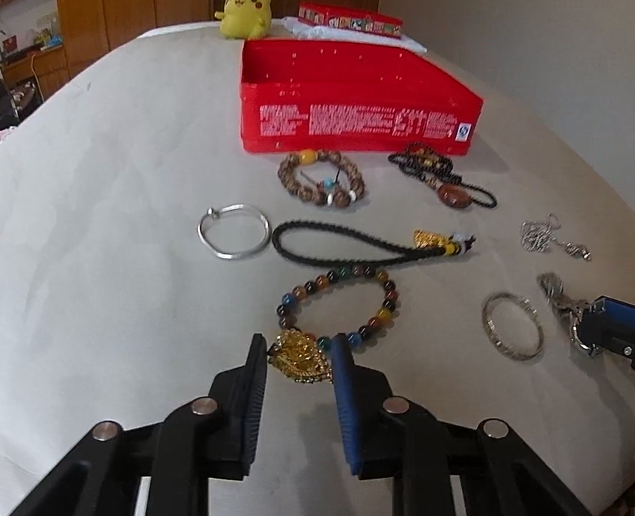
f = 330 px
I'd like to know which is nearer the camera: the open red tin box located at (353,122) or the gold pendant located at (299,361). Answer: the gold pendant
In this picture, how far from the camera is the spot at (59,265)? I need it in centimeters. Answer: around 18.0 centimeters
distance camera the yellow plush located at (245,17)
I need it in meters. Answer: around 0.622 meters
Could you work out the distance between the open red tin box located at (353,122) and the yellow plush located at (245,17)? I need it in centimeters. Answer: around 59.7 centimeters
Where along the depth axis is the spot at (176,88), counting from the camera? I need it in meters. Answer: around 0.407 meters
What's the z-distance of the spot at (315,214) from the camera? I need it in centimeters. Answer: around 23.5 centimeters
